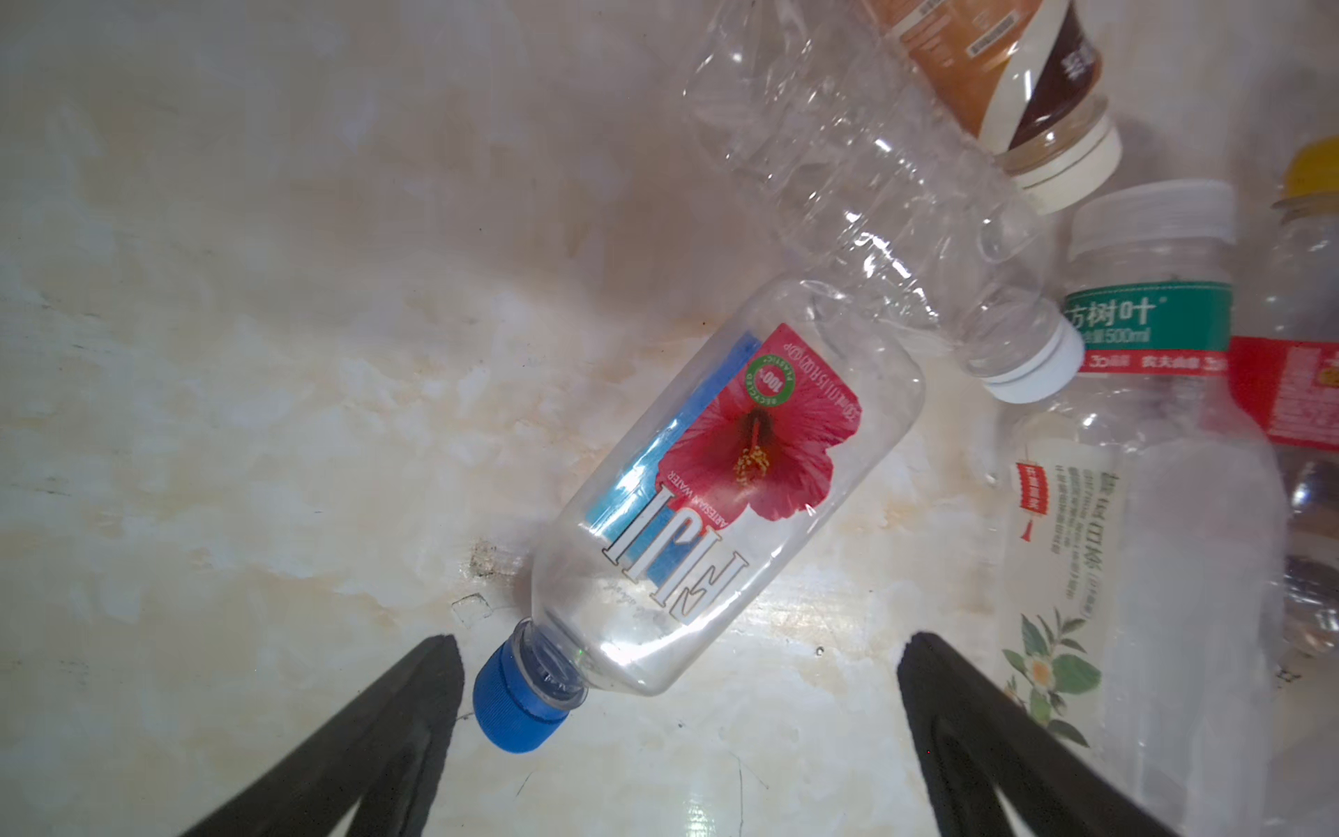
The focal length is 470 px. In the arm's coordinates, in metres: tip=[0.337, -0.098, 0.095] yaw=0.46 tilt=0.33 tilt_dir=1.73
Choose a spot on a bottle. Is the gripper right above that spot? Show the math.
Bottle: pixel (1146, 521)
Spot straight below the gripper: (659, 577)
Error right in the picture: about 0.152 m
Error up in the picture: about 0.007 m
Picture right, in the arm's axes = (cos(yaw), sin(yaw)) = (cos(0.46), sin(0.46)) = (0.896, 0.444)
Picture up, in the arm's axes = (-sin(yaw), cos(yaw)) = (-0.444, 0.896)
Move = error right * picture right + error up * picture up = 0.152 * (0.896, 0.444) + 0.007 * (-0.444, 0.896) = (0.133, 0.074) m
Goal = tip + move = (0.337, -0.098) + (0.133, 0.074) = (0.470, -0.024) m
Distance to move = sqrt(0.133^2 + 0.074^2) = 0.152 m
Lined up (within 0.02 m)? 0.152 >= 0.02, so no
